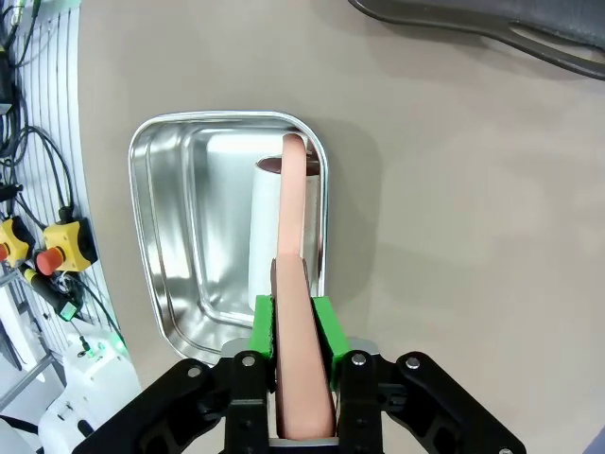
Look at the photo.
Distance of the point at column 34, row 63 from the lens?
Its depth is about 41.9 cm.
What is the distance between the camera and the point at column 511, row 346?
That's 23.7 cm.
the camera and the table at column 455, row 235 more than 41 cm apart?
No
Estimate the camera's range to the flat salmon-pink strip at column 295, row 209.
16.1 cm or so.
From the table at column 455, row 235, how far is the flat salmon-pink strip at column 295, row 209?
About 12.3 cm, straight-line.
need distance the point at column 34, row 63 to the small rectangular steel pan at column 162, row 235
It comes to 51.6 cm.
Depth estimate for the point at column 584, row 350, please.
The point at column 584, row 350 sits about 22.0 cm away.
